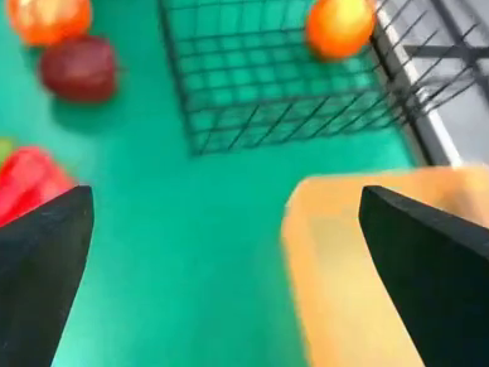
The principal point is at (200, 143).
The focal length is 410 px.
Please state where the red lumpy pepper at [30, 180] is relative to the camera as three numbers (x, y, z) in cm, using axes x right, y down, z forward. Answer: (-12.5, 3.2, 30.7)
